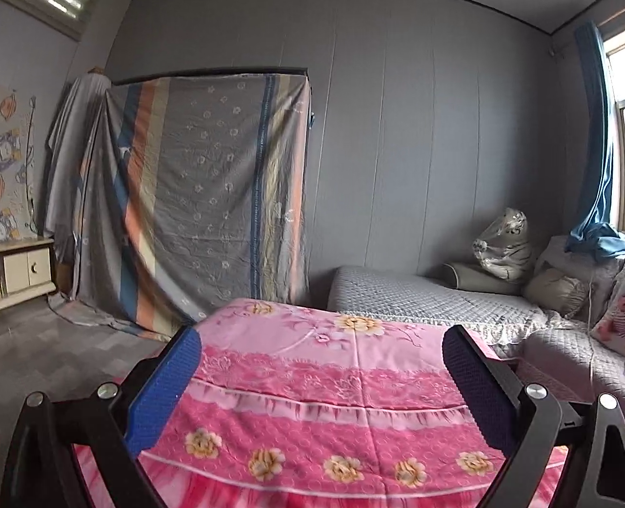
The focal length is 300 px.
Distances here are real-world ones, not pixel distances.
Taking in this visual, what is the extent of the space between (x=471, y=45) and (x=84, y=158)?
318.9 cm

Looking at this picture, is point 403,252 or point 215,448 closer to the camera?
point 215,448

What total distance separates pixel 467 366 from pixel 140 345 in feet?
5.941

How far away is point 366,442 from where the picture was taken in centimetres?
34.3

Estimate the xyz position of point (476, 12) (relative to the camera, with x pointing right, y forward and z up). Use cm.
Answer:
(148.5, 175.7, 220.0)

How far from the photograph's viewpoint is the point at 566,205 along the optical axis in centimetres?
192.1

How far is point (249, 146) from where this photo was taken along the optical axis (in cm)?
156.9

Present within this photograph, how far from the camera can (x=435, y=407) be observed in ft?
1.391

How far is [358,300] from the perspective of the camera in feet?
4.538

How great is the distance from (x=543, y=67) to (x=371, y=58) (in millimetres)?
1748

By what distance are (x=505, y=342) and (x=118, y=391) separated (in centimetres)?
146.7

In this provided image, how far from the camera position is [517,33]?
1.738 m

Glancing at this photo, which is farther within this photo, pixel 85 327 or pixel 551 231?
pixel 551 231

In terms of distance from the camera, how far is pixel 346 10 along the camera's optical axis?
1.868 meters

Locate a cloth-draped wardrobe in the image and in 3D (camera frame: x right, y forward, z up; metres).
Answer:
[197, 198], at (-0.667, 1.626, 0.314)

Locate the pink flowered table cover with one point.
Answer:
[324,393]

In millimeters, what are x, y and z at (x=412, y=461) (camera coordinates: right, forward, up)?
(124, 301, -267)

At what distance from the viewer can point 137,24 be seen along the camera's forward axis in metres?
1.958

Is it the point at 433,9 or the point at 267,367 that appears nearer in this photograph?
the point at 267,367
